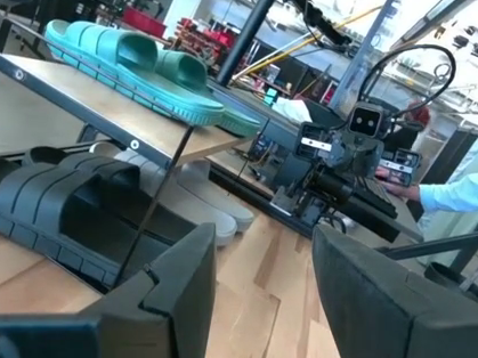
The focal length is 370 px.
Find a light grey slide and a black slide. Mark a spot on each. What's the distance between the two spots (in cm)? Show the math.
Light grey slide: at (177, 198), depth ≈ 53.0 cm
Black slide: at (35, 201), depth ≈ 35.7 cm
Difference across the image ≈ 11.2 cm
Depth difference = 53.0 - 35.7 = 17.3 cm
Straight-line distance = √(difference across the image² + depth difference²) = √(11.2² + 17.3²) = 20.6 cm
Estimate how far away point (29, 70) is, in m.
0.365
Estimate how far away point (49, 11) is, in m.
3.450
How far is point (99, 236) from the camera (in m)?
0.385
